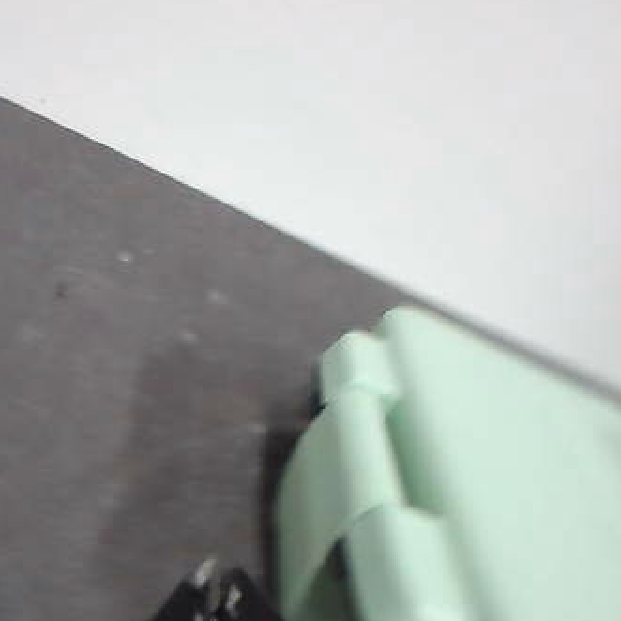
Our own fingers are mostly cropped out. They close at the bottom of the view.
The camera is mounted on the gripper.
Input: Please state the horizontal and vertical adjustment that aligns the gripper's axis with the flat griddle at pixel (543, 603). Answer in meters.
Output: Right by 0.092 meters and down by 0.070 meters
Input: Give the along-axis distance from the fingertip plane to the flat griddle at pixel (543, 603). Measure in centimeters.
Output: Around 10.2 centimeters
